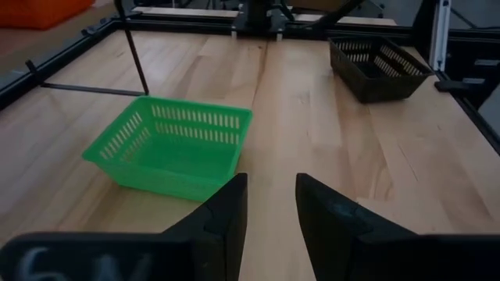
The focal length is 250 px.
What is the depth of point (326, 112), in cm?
40.2
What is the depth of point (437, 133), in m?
0.367
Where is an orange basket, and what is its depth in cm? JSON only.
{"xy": [28, 14], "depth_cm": 24.0}
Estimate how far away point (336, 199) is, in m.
0.079
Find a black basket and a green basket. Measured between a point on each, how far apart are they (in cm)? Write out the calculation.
Black basket: at (380, 71), depth ≈ 49.8 cm
Green basket: at (166, 149), depth ≈ 34.2 cm
Offset in the image plane ≈ 40.1 cm
Depth offset = 49.8 − 34.2 = 15.6 cm
Straight-line distance = √(offset in the image plane² + depth offset²) = √(40.1² + 15.6²) = 43.0 cm
